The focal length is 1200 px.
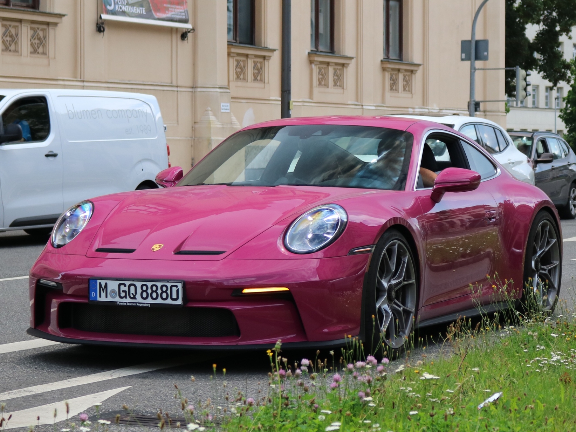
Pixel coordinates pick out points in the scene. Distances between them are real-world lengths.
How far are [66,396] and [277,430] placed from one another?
5.69ft

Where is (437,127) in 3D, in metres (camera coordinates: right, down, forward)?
(0.97, -0.57, 7.78)

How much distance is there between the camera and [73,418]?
16.4 feet

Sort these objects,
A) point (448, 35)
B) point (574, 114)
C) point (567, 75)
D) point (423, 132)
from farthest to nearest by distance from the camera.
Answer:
point (574, 114), point (567, 75), point (448, 35), point (423, 132)

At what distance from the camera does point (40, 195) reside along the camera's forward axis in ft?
47.2

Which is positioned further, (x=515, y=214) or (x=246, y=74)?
(x=246, y=74)

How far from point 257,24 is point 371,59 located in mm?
4605

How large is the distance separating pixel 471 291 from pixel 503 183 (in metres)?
1.08

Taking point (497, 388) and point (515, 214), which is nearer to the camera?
point (497, 388)

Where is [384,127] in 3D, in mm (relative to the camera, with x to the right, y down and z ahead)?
(604, -552, 7487)

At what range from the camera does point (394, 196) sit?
6.77 metres

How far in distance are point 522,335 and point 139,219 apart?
210 cm

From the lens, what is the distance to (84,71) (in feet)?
81.0

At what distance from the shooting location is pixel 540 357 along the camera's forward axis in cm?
553

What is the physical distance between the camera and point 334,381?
4.51m

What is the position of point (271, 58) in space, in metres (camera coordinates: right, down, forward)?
(-0.42, -3.95, 30.11)

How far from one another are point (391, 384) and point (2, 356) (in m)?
2.78

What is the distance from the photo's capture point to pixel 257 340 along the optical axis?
5.88 m

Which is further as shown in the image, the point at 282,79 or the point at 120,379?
the point at 282,79

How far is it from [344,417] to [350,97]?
2875cm

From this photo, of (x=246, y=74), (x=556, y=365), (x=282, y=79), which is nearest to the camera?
(x=556, y=365)

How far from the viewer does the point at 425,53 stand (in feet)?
117

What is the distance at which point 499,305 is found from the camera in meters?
7.59
